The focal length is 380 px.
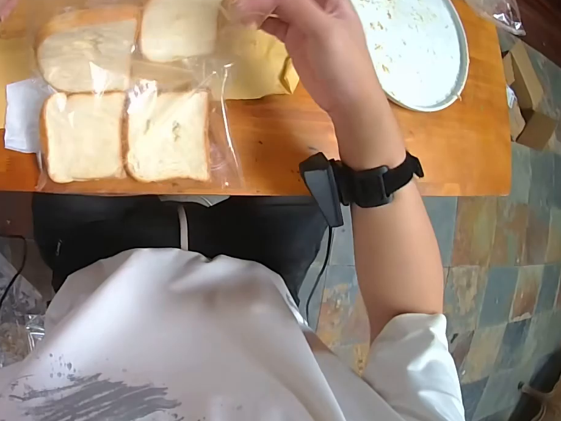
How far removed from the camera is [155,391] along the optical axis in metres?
0.266

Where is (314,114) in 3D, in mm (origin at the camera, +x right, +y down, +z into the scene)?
(44, -111, 436)

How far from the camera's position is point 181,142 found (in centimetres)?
37.4

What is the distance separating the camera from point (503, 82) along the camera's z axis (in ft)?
1.849

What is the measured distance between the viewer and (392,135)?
321 millimetres

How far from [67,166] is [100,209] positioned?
0.635ft

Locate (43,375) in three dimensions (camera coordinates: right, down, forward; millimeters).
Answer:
(-173, 134, 228)

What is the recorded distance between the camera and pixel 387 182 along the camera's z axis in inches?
13.04

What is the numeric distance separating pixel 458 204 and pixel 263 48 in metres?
1.374

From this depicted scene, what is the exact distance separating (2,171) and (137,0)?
243mm

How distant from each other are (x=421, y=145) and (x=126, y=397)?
0.463 metres

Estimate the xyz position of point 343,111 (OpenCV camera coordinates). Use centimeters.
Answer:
(5.7, -8.2, 31.2)

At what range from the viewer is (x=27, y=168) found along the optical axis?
0.335m

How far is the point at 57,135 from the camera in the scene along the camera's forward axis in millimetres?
318

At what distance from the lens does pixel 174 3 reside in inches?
10.86

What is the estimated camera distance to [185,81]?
350 mm
